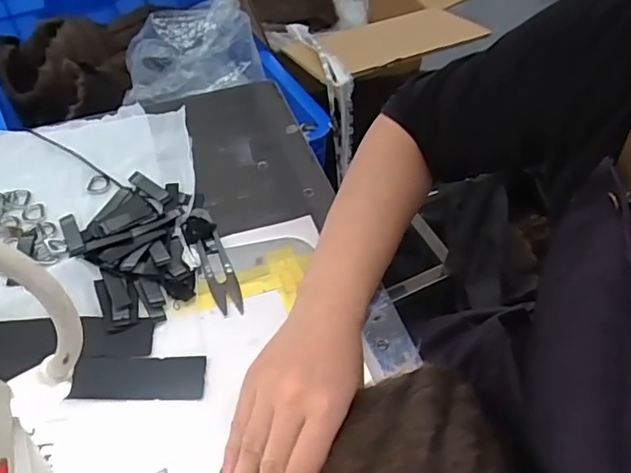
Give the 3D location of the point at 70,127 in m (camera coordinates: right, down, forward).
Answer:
(-0.241, -0.107, 0.528)

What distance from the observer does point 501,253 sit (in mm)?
1253

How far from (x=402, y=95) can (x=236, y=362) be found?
261 mm

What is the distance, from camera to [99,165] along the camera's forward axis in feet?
1.63

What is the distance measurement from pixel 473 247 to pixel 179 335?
0.94 meters

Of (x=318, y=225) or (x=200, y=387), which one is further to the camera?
(x=318, y=225)

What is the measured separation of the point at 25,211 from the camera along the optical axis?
0.46 metres

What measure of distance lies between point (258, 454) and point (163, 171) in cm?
27.8

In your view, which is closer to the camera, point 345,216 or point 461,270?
point 345,216

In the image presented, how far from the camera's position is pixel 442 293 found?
116.5 cm

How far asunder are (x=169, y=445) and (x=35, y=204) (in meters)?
0.25

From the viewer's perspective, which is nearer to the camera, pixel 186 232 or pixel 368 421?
pixel 368 421

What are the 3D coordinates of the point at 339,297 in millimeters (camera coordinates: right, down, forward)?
(17, 43, 385)

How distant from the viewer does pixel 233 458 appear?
1.089ft

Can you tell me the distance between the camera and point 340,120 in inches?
26.69

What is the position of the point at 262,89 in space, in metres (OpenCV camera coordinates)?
(-0.057, -0.159, 0.579)

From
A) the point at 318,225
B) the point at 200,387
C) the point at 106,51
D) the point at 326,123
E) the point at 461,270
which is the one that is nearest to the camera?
the point at 200,387

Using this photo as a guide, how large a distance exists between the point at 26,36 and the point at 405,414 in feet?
2.76

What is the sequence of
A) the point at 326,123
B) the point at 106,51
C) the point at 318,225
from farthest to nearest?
1. the point at 106,51
2. the point at 326,123
3. the point at 318,225

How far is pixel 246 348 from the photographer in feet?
1.30

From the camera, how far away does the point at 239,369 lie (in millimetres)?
386

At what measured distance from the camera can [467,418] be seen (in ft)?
1.16

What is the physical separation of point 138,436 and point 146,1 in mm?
797
